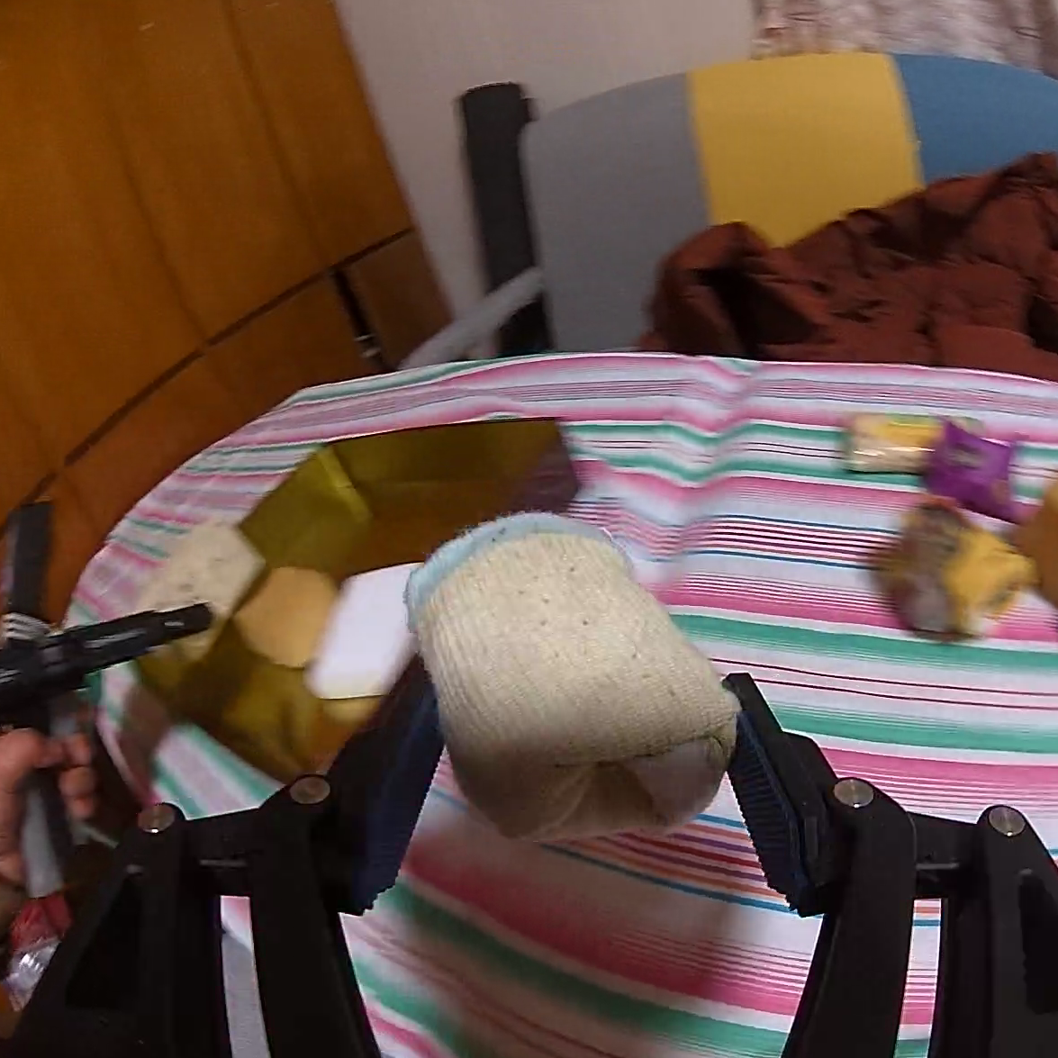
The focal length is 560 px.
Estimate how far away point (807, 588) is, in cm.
27.1
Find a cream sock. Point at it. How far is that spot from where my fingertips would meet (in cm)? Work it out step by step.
Where the fingertips would meet: at (583, 688), depth ≈ 12.9 cm
Cream sock: at (584, 720), depth ≈ 9.3 cm
Ahead = object depth - fingertip depth = 9.3 - 12.9 = -3.6 cm
Right of the fingertips ≈ 0.0 cm
Down from the fingertips ≈ -0.4 cm
Distance = sqrt(ahead^2 + right^2 + down^2) = sqrt((-3.6)^2 + 0.0^2 + (-0.4)^2) = 3.6 cm
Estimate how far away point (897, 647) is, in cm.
22.8
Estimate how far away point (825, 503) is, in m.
0.31
